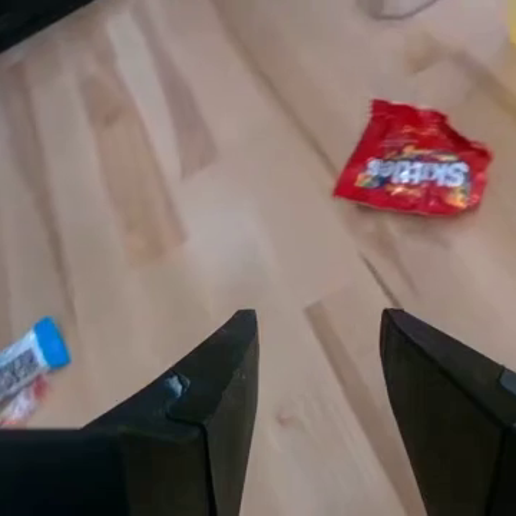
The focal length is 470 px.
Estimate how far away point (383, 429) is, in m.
0.22
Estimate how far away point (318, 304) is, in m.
0.26
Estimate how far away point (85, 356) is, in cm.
28.1
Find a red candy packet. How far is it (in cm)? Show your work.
Pixel: (414, 171)
Edge pixels: (355, 149), (485, 175)
Span in the image = √((485 - 355)² + (175 - 149)²) = 133 px
Real span ≈ 7.7 cm
Distance = focal length × real span / span in the image = 470 × 7.7 / 133 = 27.2 cm
